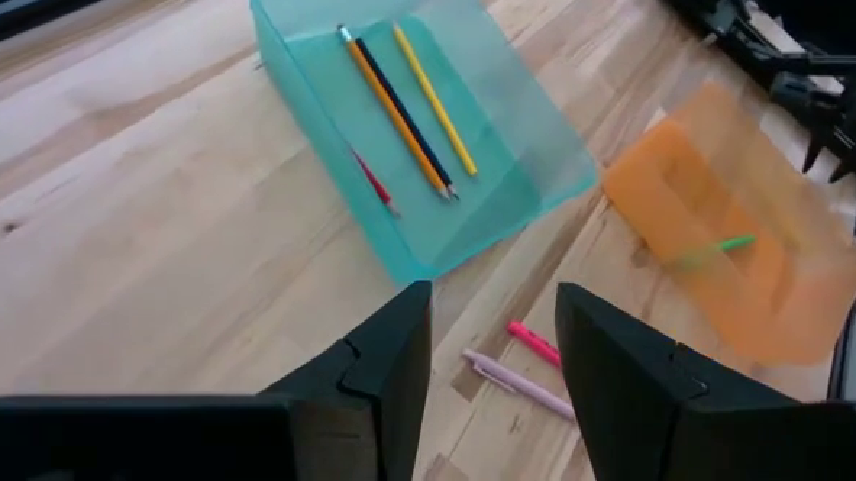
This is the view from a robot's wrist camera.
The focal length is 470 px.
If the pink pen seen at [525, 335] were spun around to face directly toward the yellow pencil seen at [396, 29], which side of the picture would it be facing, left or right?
Left.

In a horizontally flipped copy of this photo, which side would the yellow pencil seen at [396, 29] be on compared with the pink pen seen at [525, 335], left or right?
Right.

